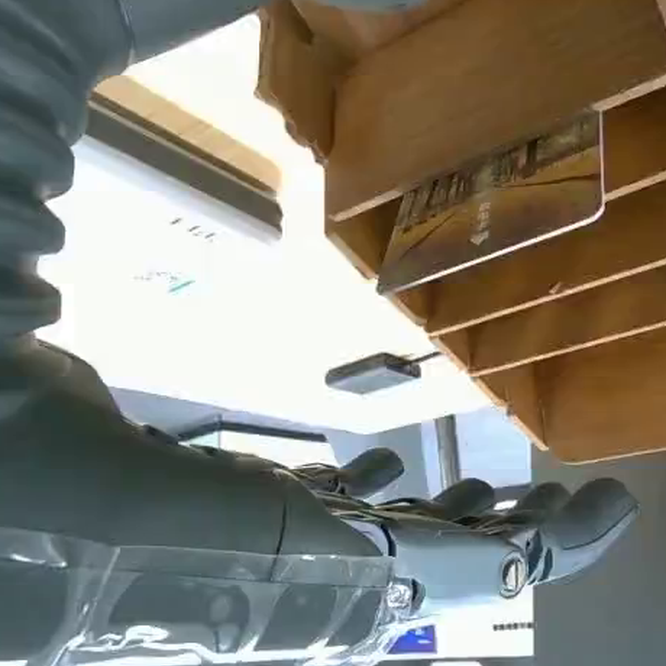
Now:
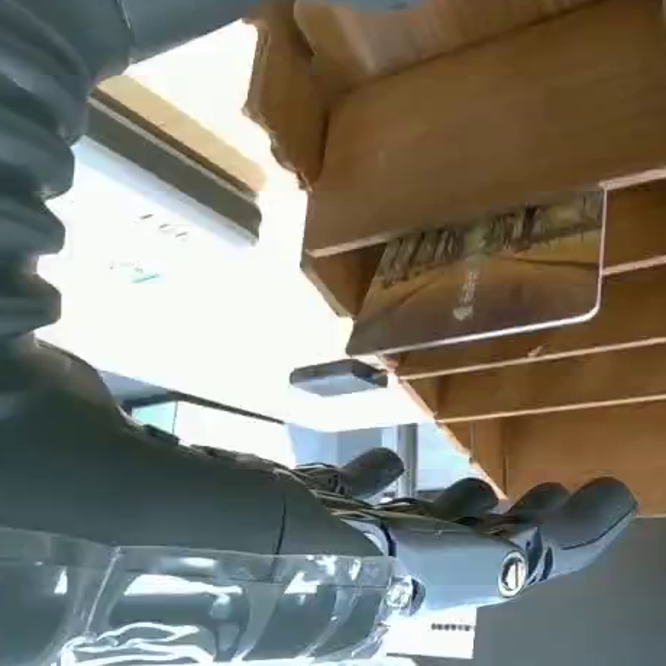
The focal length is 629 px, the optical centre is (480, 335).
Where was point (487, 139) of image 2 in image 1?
[484, 86]
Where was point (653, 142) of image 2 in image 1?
[640, 59]
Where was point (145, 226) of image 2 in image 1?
[175, 231]
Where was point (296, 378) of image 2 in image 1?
[331, 378]
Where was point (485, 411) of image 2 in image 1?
[516, 359]
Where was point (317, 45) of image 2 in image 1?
[318, 28]
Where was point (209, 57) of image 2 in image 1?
[218, 59]
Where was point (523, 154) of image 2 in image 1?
[519, 92]
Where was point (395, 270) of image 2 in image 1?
[413, 216]
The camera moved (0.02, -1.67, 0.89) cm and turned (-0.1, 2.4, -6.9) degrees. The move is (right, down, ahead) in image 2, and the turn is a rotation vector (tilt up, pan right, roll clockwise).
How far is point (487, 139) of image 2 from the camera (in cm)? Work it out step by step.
In image 1: (484, 86)
Lens distortion: small
With the camera's turn undone = (484, 86) rotated by (0.1, -2.4, 6.9) degrees = (488, 86)
Shift in y = 86 − 139 = -53 px
Pixels from centre = 86 − 335 = -249 px
Depth = (focal length × move down − pixels from centre × move ahead) ÷ shift = (629 × (-1.67) − (-249) × 0.89) ÷ (-53) = (-1050.43 − (-221.61)) ÷ (-53) = -828.82 ÷ (-53) = 15.6 cm
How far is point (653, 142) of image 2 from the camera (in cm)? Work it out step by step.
In image 1: (640, 59)
Lens distortion: small
With the camera's turn undone = (640, 59) rotated by (0.1, -2.4, 6.9) degrees = (644, 80)
Shift in y = 80 − 142 = -62 px
Pixels from centre = 80 − 335 = -255 px
Depth = (focal length × move down − pixels from centre × move ahead) ÷ shift = (629 × (-1.67) − (-255) × 0.89) ÷ (-62) = (-1050.43 − (-226.95)) ÷ (-62) = -823.48 ÷ (-62) = 13.3 cm
